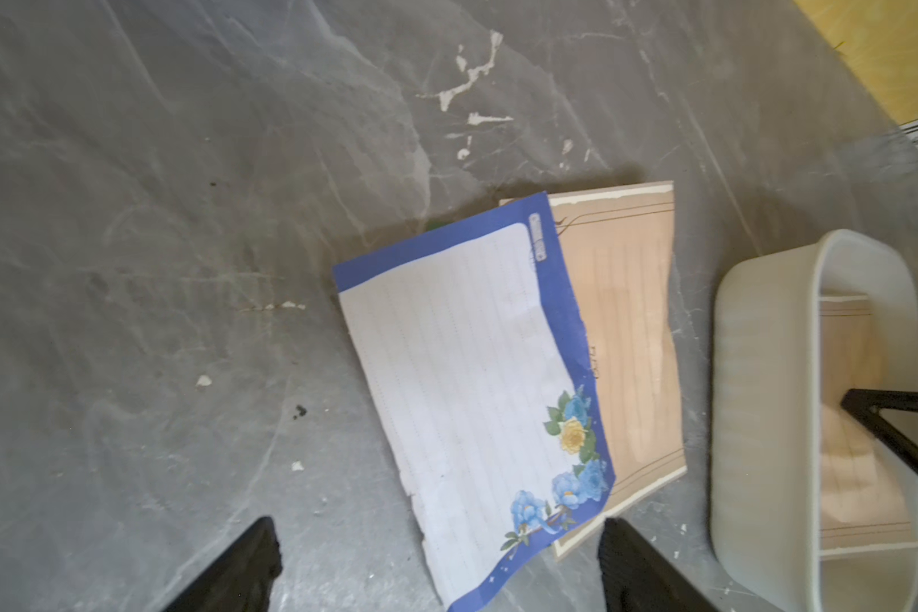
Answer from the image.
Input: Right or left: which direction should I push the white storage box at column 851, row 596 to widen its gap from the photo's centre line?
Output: right
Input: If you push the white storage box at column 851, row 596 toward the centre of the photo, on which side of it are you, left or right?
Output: right
